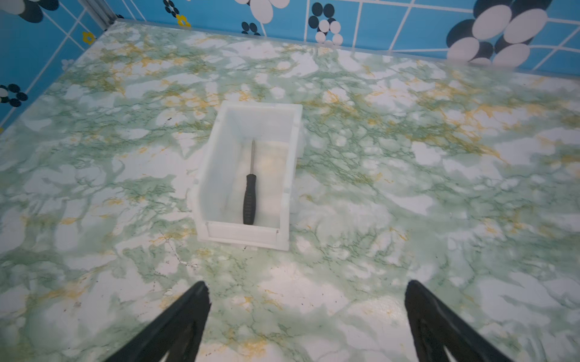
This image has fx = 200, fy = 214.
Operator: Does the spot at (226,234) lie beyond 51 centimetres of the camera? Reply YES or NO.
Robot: NO.
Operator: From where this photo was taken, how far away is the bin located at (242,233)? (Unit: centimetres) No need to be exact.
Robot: 26
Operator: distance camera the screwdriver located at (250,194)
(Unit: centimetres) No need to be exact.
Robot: 30
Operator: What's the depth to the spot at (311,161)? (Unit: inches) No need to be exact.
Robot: 13
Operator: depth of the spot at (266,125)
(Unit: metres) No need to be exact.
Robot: 0.32
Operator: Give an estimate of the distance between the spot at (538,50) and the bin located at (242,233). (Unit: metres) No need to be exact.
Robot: 0.63
